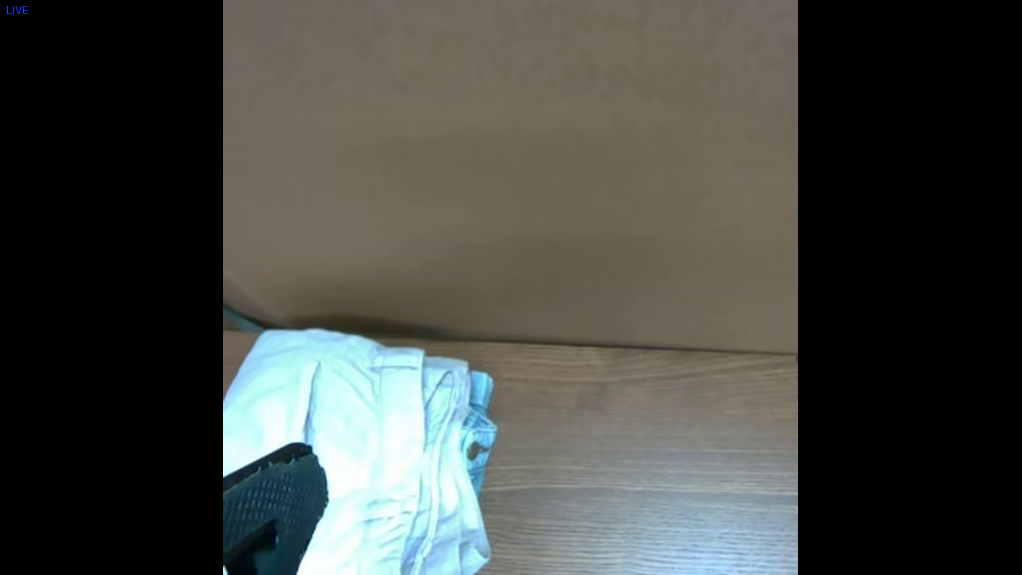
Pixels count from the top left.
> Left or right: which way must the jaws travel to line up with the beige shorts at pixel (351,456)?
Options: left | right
left
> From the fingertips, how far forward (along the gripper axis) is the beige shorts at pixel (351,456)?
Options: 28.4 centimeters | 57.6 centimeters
28.4 centimeters
